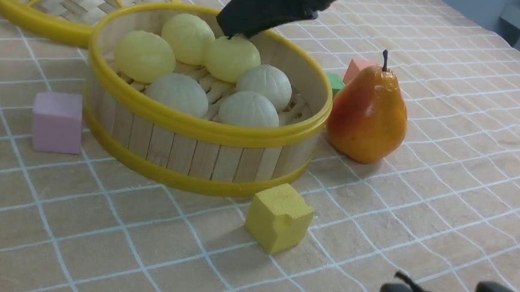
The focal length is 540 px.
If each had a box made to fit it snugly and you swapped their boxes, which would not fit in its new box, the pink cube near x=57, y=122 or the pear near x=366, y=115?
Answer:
the pear
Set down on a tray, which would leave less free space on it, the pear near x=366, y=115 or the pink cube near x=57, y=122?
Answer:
the pear
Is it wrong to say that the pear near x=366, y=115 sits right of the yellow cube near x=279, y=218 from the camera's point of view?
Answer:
no
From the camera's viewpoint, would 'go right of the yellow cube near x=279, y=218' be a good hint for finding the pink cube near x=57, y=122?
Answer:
no
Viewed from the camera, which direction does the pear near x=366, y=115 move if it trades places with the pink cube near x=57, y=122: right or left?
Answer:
left
